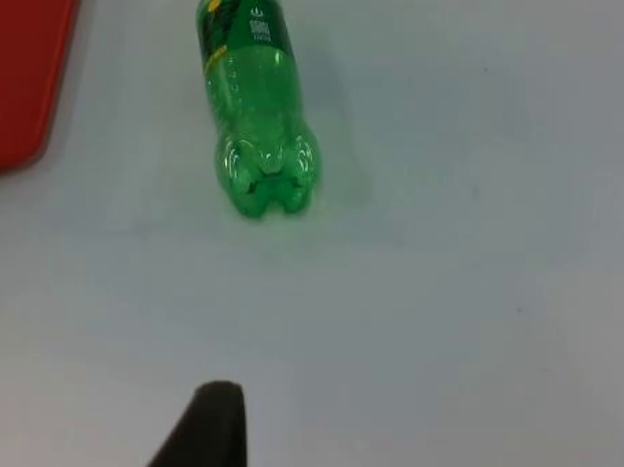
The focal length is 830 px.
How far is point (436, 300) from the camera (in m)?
0.464
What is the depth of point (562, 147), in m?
0.533
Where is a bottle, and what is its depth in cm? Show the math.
Location: (265, 149)
Edge pixels: (206, 84), (296, 72)
Size in pixels = √((296 - 206)² + (84 - 72)²) = 91 px
Actual size ≈ 5.7 cm
Distance from the camera = focal length · actual size / size in pixels = 830 · 5.7 / 91 = 52.0 cm
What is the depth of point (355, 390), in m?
0.431
